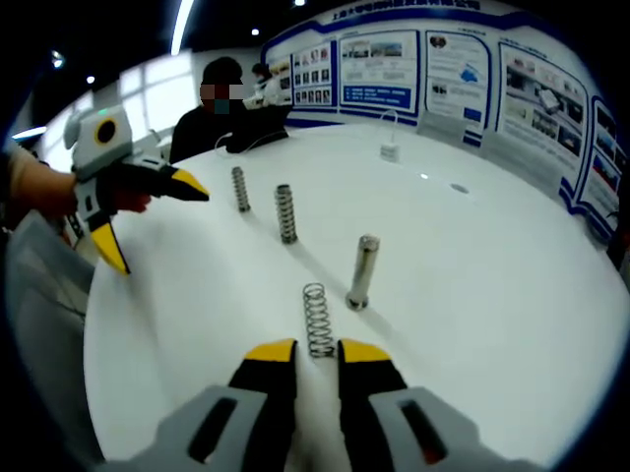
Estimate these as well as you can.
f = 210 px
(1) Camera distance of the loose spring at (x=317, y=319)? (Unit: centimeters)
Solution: Approximately 13.2 centimeters.
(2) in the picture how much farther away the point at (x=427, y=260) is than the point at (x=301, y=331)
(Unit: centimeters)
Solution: The point at (x=427, y=260) is farther by 4.8 centimeters.
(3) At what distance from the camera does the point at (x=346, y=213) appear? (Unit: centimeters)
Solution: Looks like 23.9 centimeters.
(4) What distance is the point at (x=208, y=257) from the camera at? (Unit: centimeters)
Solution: Approximately 18.5 centimeters.
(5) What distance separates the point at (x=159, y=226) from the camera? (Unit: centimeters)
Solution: 23.4 centimeters.
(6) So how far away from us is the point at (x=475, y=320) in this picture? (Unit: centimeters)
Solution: Roughly 12.1 centimeters.
